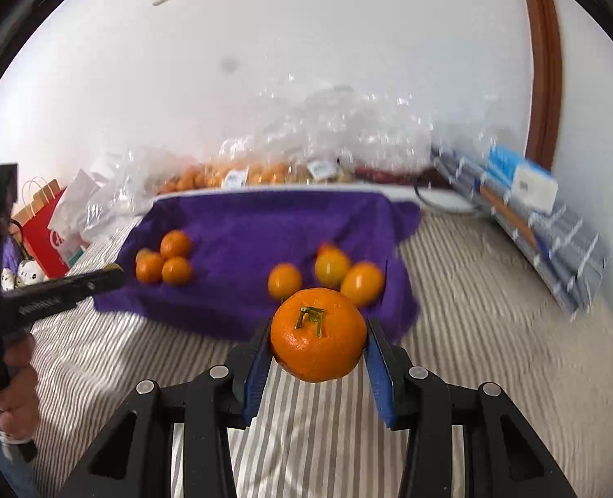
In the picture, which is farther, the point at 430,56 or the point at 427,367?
the point at 430,56

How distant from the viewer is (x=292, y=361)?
0.09 m

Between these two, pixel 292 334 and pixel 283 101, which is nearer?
pixel 292 334

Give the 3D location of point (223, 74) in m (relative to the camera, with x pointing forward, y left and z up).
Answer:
(0.405, 0.171, 0.353)

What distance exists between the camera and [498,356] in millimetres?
156

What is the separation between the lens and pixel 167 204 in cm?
35.6

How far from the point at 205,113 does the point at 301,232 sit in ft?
1.22

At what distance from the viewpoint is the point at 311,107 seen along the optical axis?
42.2 centimetres

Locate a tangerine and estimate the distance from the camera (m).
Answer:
(319, 334), 0.091 m

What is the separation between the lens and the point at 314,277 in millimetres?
246

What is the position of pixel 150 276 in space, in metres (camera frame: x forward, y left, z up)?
(0.255, 0.183, -0.030)

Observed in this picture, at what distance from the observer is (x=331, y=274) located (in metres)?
0.22

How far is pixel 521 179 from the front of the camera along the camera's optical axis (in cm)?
25.7

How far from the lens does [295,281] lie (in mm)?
220

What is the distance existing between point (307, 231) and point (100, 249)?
40.2cm

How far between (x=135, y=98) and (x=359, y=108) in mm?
523

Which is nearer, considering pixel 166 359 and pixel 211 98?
pixel 166 359

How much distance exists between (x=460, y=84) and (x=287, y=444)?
0.60 metres
